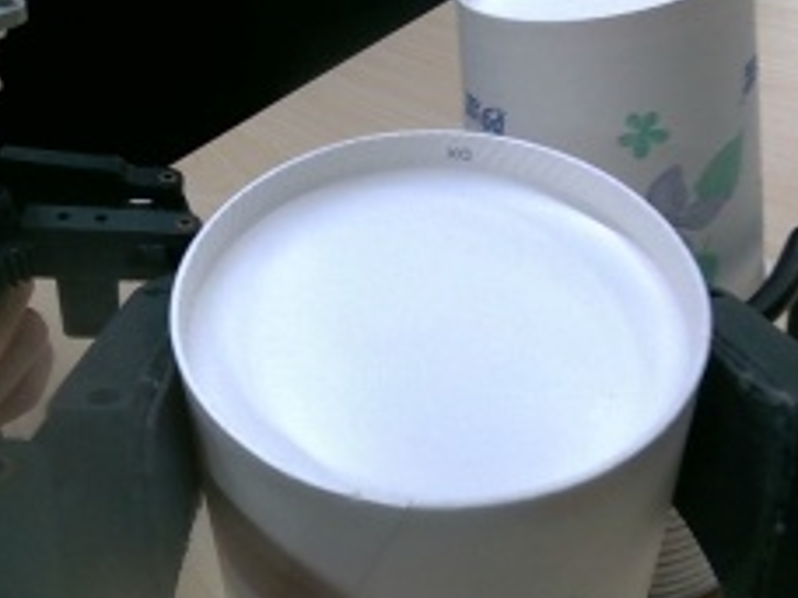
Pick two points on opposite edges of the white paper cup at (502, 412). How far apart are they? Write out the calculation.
Real size ≈ 4.6 cm
Endpoints: (194, 412), (687, 412)
Apparent size = 687 - 194 = 493 px
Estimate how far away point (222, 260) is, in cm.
8.7
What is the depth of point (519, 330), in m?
0.080
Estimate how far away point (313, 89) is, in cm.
56.0
